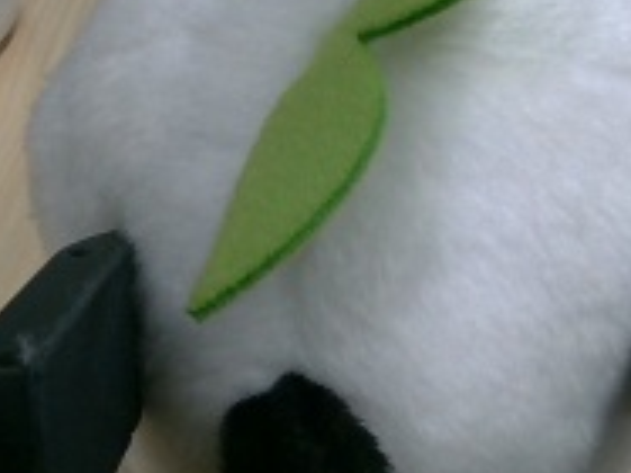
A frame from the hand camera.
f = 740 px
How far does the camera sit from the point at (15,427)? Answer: It's 2.6 in away.
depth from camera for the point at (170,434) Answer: Roughly 3.6 in.
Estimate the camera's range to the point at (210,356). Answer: The depth is 3.4 in.
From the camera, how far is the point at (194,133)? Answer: I'd say 3.4 in.
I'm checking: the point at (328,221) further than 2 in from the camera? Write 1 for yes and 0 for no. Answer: 1
